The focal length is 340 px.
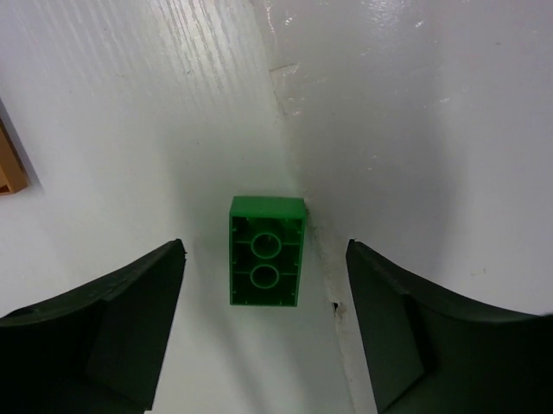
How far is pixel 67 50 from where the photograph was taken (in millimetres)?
132

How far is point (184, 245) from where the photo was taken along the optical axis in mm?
167

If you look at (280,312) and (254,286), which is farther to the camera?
(280,312)

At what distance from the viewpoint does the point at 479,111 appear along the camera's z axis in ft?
0.46

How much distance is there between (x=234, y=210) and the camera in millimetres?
140

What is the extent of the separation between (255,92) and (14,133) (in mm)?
105

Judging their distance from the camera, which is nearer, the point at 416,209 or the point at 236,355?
the point at 416,209

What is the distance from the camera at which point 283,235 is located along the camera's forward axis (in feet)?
0.48

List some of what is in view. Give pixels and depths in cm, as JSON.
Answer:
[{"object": "orange-brown brick", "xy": [9, 164], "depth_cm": 14.1}, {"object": "dark green lego", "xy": [267, 251], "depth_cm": 14.8}]

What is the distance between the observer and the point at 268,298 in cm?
15.7

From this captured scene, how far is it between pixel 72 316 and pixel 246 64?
0.353ft

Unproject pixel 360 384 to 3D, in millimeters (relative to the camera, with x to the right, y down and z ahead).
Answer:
(49, 107, 203)

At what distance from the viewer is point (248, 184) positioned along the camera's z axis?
0.15 metres

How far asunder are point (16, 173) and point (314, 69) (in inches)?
5.24

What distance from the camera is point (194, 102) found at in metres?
0.14

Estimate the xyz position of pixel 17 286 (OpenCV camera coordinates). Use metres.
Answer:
(-0.137, 0.041, 0.175)

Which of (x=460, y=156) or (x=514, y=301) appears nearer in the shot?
(x=460, y=156)

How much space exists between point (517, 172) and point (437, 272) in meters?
0.06
